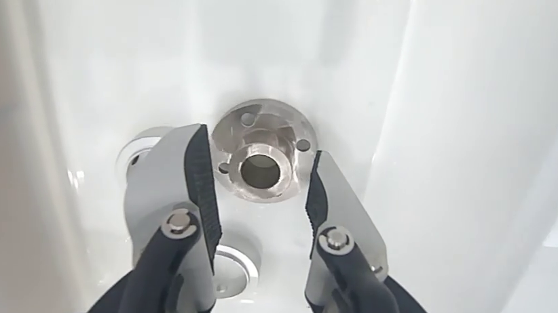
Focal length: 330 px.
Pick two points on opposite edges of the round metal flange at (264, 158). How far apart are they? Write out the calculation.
Physical size ≈ 4.7 cm
Edge pixels: (262, 99), (267, 201)
Apparent size = √((267 − 262)² + (201 − 99)²) = 102 px
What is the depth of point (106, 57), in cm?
15.7
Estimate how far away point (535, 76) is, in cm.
13.8
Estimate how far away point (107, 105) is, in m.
0.168
